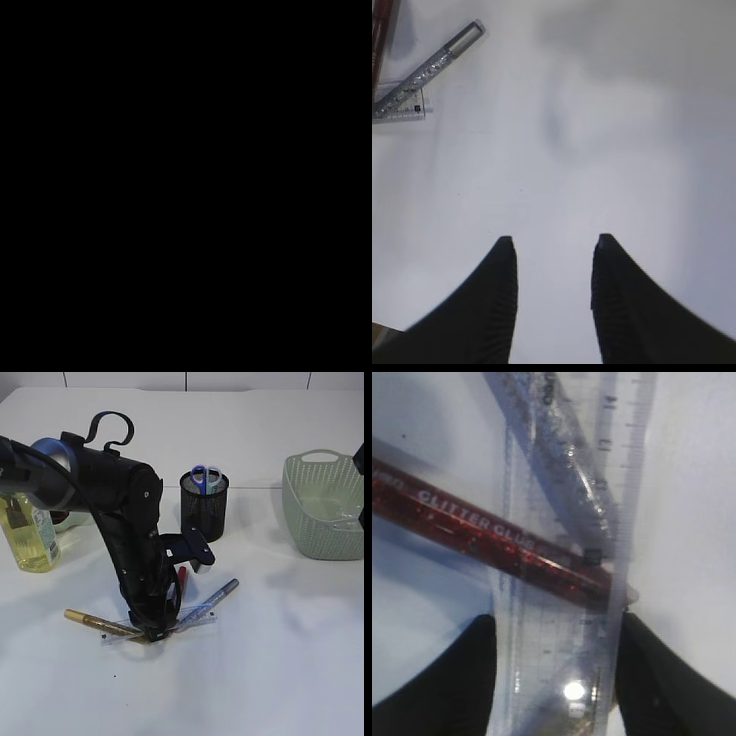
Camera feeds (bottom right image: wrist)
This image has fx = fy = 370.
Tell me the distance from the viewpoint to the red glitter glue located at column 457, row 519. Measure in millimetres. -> 101
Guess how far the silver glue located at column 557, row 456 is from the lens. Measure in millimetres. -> 97
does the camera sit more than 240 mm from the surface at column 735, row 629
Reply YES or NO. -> NO
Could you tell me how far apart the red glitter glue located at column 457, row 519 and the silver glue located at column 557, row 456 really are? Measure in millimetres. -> 32
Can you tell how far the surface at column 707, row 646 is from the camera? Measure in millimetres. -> 130
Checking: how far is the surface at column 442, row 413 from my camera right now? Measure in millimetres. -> 102
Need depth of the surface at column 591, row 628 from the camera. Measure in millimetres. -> 113
